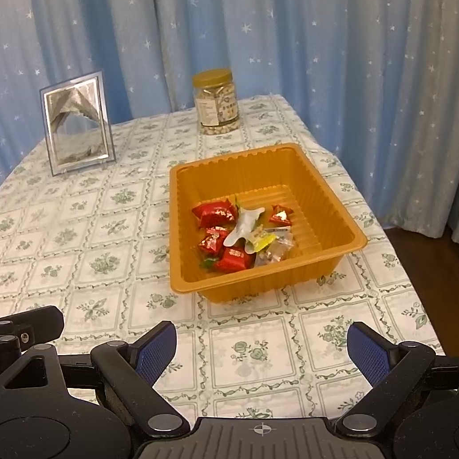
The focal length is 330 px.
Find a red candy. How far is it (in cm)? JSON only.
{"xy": [209, 213], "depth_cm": 46.9}
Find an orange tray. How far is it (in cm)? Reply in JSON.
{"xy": [266, 177], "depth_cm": 54.9}
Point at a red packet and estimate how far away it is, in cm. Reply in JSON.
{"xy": [281, 213], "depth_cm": 47.4}
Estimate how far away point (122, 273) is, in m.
0.442
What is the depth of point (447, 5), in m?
0.807
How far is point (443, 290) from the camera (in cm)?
127.2
